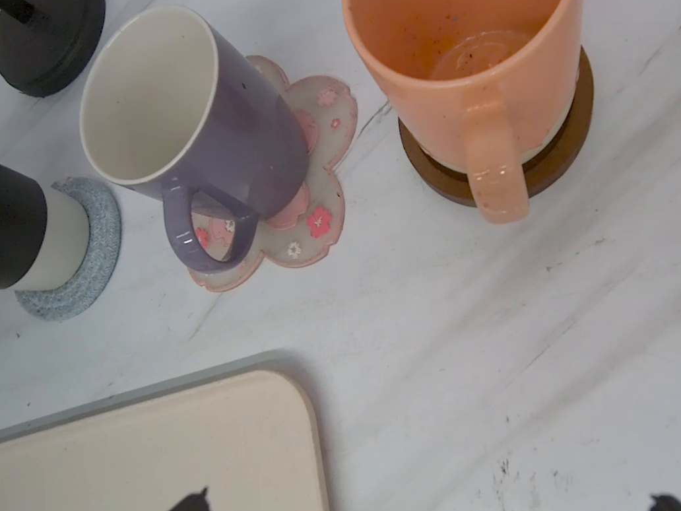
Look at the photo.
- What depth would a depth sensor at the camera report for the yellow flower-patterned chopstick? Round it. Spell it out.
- No yellow flower-patterned chopstick in this image.
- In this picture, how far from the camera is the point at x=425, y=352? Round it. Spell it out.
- Twenty-four centimetres.
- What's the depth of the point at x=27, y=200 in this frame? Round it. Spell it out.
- Thirty-three centimetres.
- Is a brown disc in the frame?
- Yes.
